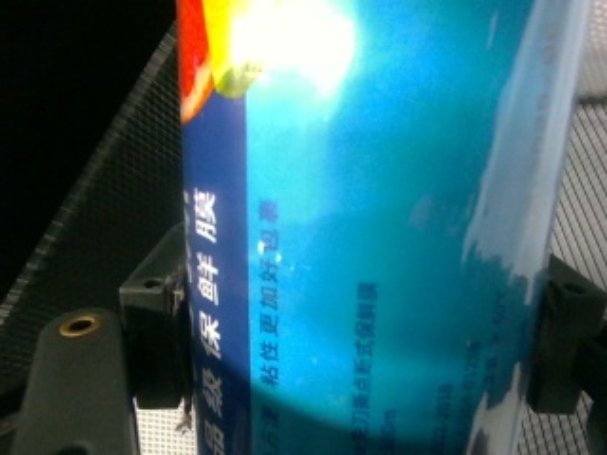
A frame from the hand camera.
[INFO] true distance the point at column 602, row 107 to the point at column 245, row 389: 24 cm
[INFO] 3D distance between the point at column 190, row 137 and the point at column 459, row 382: 5 cm
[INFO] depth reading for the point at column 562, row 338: 8 cm
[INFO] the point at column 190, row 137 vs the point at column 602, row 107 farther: the point at column 602, row 107
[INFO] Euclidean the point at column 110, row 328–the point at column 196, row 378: 2 cm
